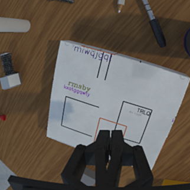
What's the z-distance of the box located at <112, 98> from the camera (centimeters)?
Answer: about 21.1 cm
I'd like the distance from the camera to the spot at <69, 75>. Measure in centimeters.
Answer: about 21.8 cm
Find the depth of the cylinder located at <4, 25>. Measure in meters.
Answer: about 0.193 m
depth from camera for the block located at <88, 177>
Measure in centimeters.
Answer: about 27.1 cm
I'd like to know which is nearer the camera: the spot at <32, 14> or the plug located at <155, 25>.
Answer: the plug located at <155, 25>
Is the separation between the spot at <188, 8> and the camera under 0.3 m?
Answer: yes
